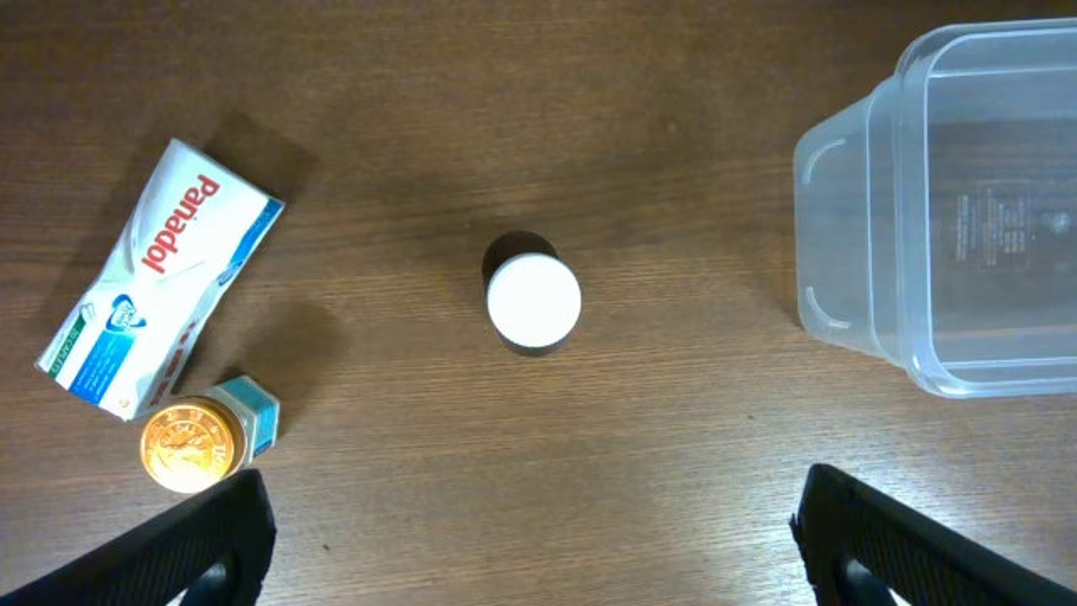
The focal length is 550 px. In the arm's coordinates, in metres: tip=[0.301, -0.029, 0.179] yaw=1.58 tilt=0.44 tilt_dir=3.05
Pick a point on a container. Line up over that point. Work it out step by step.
Container: pixel (921, 258)
Going straight down, the gripper lands at: (521, 361)
Error right in the image ≈ 0.140 m
Error up in the image ≈ 0.050 m
Image right, in the arm's axes = (cos(yaw), sin(yaw)) = (cos(1.58), sin(1.58)) = (-0.009, 1.000)
Image up, in the arm's axes = (-sin(yaw), cos(yaw)) = (-1.000, -0.009)
Move = error right × image right + error up × image up = 0.140 × (-0.009, 1.000) + 0.050 × (-1.000, -0.009) = (-0.051, 0.140) m
Goal = tip + move = (0.301, -0.029) + (-0.051, 0.140) = (0.250, 0.111) m
Distance to move = √((-0.051)² + 0.140²) = 0.149 m
Lined up already (within 0.02 m)? 0.149 ≥ 0.02, so no
